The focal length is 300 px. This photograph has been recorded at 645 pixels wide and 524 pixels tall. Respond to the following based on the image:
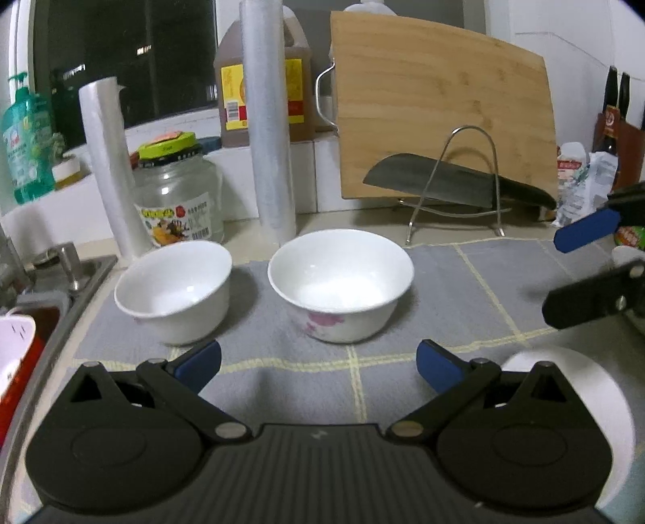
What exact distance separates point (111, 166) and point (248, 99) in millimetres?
192

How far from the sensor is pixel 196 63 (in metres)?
0.40

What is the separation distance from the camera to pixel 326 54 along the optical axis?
14.82 inches

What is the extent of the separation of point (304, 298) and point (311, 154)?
0.739 ft

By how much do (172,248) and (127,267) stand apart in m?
0.14

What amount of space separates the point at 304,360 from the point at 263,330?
47 mm

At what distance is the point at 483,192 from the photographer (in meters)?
0.34

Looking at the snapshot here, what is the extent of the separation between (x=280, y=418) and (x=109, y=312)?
22.3cm

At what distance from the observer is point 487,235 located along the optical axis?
1.213ft

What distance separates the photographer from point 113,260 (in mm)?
349

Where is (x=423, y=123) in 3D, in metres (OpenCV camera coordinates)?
(0.126, -0.177, 0.316)

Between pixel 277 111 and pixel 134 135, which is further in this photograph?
pixel 134 135

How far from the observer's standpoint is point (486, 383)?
0.08m

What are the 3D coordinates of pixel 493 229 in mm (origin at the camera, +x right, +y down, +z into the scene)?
(255, -59, 386)

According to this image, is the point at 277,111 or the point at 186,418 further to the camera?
the point at 277,111

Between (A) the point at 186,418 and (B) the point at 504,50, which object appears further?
(B) the point at 504,50

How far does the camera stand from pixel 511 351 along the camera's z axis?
20.7 centimetres

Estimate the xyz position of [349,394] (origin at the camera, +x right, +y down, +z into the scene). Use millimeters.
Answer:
(20, 84, 191)

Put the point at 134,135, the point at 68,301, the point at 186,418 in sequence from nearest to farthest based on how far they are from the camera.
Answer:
the point at 186,418 → the point at 68,301 → the point at 134,135

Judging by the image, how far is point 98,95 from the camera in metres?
0.24

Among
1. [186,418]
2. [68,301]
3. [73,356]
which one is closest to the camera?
[186,418]

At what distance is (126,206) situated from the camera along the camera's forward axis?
0.33m

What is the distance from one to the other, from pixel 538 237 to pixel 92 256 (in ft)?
2.28
